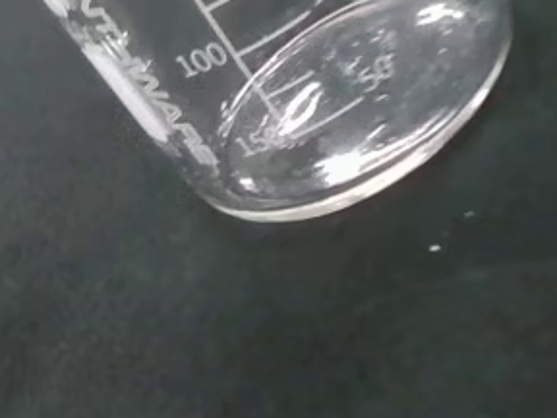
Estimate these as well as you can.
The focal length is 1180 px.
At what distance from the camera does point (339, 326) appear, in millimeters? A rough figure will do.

178

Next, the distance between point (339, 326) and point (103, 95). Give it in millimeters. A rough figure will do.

116

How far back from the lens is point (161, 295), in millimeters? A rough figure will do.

206

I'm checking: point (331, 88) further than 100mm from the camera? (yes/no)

yes

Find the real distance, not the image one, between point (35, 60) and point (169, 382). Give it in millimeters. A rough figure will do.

144

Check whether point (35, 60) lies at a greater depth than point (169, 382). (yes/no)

yes

